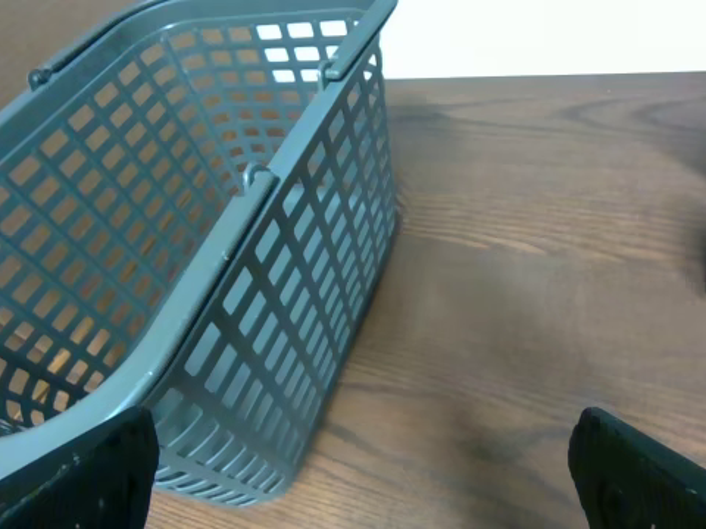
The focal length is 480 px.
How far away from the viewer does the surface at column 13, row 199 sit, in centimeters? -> 38.6 centimeters
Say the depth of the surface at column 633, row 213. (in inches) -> 20.0 inches
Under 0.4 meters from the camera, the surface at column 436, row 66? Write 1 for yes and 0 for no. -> 0
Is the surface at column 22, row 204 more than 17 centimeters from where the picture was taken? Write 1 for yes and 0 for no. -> 1
